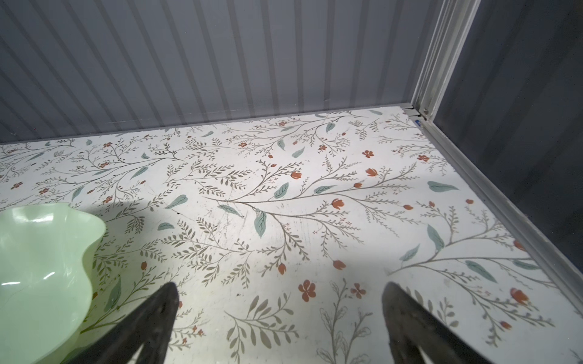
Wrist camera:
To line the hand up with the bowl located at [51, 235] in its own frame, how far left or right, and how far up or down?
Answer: Left 0.244 m / down 0.064 m.
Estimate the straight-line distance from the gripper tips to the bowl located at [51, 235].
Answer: 0.276 m.
